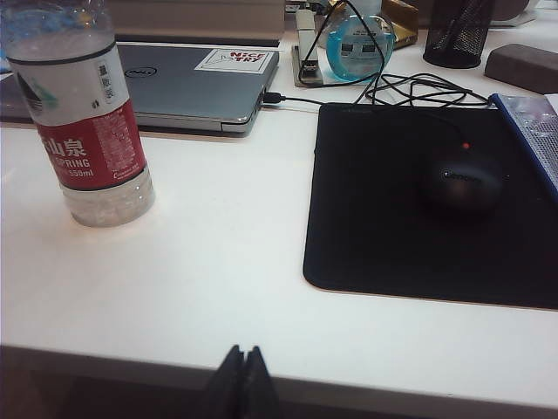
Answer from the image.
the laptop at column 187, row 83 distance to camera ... 0.478 meters
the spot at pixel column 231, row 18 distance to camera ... 0.712 meters
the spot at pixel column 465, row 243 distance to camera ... 0.283 meters
